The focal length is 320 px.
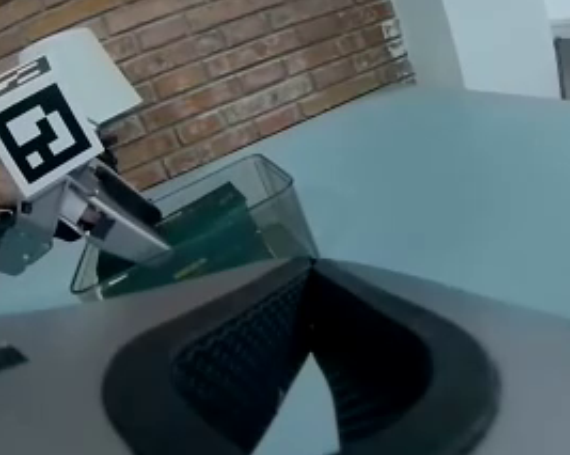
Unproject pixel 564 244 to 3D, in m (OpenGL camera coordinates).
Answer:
(0.225, -0.032, -0.221)

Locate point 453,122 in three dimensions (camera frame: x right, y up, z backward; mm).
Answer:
(277, 156, -465)

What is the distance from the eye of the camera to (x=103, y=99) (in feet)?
1.56

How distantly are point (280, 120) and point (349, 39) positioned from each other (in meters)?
0.28

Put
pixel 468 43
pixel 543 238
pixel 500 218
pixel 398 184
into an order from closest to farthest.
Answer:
pixel 543 238, pixel 500 218, pixel 398 184, pixel 468 43

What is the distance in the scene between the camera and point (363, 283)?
99mm

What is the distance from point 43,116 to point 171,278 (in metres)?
0.16

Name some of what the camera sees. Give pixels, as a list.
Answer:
- holder [246, 197]

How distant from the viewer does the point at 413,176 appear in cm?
39.8

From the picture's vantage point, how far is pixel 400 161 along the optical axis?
1.453 ft

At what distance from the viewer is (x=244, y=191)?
0.40 meters

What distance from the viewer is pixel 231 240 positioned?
0.28m

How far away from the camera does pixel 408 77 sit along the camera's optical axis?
79.1 cm

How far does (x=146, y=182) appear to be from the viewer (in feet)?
2.45

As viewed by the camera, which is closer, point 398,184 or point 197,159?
point 398,184

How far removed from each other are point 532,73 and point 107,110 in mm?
1049

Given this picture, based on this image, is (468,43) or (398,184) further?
(468,43)

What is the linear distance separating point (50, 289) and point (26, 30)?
54.1 centimetres
